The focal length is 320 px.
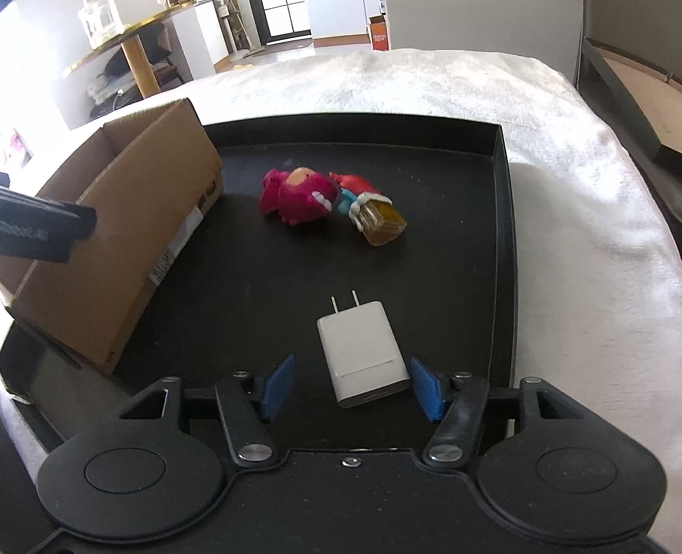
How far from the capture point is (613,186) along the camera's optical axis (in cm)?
20.9

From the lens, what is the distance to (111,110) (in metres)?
1.11

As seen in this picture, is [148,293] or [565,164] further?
[565,164]

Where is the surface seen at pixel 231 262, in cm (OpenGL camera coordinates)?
(-7.8, 1.0, -22.0)

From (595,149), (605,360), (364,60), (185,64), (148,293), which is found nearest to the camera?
(605,360)

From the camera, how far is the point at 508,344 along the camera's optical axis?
13.1 centimetres

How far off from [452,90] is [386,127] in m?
0.18

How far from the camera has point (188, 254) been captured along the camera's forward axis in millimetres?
233

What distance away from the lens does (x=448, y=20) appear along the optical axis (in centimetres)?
101.4

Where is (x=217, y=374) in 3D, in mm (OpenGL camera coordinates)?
(-71, -56, -170)

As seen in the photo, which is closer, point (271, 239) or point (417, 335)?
point (417, 335)

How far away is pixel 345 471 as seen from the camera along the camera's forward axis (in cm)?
5.2

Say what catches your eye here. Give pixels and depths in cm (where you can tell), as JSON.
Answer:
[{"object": "black tray", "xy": [503, 239]}, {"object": "white charger", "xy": [362, 354], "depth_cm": 13.8}]

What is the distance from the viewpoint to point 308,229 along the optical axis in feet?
0.74

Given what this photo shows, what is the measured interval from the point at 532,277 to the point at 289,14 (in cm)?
334.6

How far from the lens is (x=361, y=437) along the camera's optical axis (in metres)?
0.14

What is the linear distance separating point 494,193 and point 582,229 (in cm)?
7.4

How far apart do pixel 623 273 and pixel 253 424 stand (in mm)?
231
